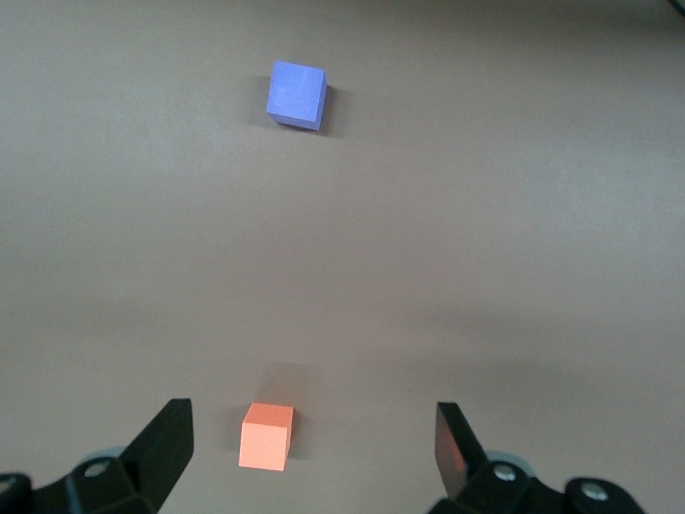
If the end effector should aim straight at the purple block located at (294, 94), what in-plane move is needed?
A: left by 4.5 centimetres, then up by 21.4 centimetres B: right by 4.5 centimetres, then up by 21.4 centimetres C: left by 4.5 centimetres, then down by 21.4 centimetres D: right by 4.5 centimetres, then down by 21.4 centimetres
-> A
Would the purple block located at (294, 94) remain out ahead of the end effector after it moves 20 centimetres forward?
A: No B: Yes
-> B
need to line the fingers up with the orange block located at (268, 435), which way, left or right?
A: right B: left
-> B
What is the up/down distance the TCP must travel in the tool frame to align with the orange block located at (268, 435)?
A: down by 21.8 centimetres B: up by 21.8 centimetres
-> A
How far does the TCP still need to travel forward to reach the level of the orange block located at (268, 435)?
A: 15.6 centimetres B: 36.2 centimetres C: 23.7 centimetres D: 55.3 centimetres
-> B
